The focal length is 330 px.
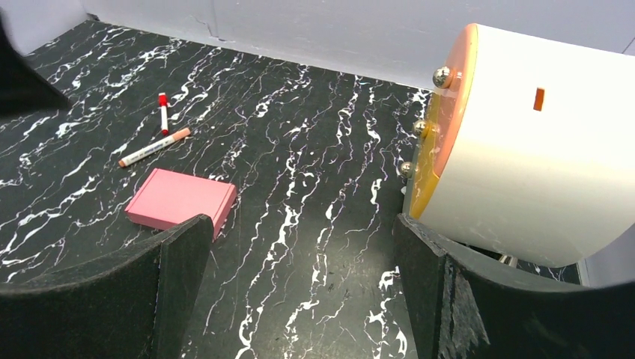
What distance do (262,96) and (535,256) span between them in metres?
0.521

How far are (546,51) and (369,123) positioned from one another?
0.332 metres

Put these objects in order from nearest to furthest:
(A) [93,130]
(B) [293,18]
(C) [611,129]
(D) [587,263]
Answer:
1. (C) [611,129]
2. (D) [587,263]
3. (A) [93,130]
4. (B) [293,18]

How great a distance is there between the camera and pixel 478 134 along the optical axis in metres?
0.271

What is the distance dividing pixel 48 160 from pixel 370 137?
1.760 feet

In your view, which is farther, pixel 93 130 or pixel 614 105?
pixel 93 130

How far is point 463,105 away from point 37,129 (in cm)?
68.3

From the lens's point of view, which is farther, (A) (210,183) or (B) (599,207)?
(A) (210,183)

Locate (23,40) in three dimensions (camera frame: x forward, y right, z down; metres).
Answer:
(0.716, -0.655, -0.318)

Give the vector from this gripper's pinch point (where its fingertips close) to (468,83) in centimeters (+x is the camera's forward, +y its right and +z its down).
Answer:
(13.0, 13.8, -10.4)

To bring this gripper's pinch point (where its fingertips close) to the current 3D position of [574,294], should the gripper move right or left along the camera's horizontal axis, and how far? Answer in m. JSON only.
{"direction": "right", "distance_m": 0.044}

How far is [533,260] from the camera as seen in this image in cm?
35.4

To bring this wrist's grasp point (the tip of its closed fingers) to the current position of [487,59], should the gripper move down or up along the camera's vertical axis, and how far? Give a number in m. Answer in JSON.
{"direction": "up", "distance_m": 0.127}

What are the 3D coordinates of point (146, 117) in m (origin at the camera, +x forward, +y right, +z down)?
(0.594, -0.316, -0.121)

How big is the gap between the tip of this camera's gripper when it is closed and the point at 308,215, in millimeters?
325

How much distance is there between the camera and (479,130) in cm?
27.0

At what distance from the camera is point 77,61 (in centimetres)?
70.1

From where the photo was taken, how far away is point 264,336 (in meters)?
0.368

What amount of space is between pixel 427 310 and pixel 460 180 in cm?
21.0

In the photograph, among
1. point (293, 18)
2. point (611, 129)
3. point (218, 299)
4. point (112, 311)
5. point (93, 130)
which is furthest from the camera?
point (293, 18)

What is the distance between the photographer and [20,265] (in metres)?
0.409

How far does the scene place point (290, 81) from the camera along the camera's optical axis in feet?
2.235

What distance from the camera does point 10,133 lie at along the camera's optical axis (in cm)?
55.6

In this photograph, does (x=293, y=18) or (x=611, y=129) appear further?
(x=293, y=18)

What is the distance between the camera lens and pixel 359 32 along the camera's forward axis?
658mm

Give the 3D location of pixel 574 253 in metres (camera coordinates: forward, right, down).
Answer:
(0.315, 0.252, 0.069)

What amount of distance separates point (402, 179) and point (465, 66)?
25.3cm
